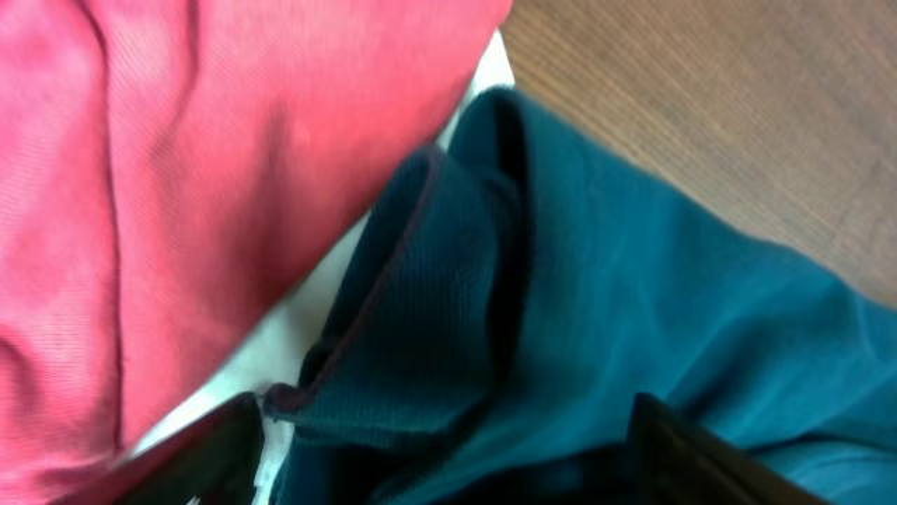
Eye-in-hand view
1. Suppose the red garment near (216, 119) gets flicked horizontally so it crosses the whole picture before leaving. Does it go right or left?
right
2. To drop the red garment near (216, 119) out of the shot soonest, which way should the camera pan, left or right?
right
